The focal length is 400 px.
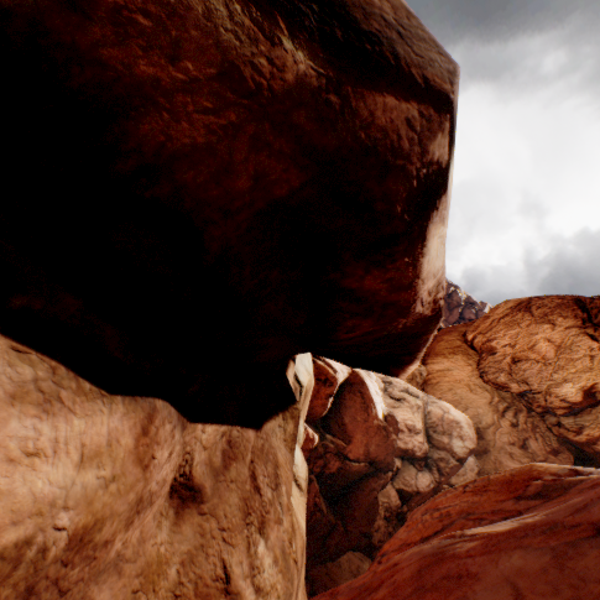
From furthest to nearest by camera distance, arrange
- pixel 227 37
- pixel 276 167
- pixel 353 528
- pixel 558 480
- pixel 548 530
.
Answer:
pixel 353 528
pixel 558 480
pixel 548 530
pixel 276 167
pixel 227 37

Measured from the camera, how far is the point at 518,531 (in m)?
5.29

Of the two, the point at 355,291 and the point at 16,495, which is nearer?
the point at 16,495

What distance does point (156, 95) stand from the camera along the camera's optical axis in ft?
6.17

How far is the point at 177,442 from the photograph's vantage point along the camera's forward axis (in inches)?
125

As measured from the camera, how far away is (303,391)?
22.2ft

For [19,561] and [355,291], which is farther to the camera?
[355,291]

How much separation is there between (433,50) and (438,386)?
42.1m

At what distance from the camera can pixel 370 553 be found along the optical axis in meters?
27.7

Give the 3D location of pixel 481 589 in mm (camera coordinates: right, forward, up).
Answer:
(1779, 3834, -2867)

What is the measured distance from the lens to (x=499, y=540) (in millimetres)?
5145

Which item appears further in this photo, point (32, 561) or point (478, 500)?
point (478, 500)

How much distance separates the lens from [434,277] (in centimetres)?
352

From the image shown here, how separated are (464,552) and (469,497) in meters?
6.49

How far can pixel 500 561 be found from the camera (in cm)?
434

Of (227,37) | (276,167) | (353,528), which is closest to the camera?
(227,37)

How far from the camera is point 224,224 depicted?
2.37 metres

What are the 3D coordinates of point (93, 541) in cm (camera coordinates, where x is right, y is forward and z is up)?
(-122, 211, -143)

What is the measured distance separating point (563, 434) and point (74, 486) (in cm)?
4130

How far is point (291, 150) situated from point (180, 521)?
10.3 feet

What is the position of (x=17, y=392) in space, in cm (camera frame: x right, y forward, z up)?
(-139, 178, -46)

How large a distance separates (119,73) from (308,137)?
1.03 metres

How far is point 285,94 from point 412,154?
3.02 feet
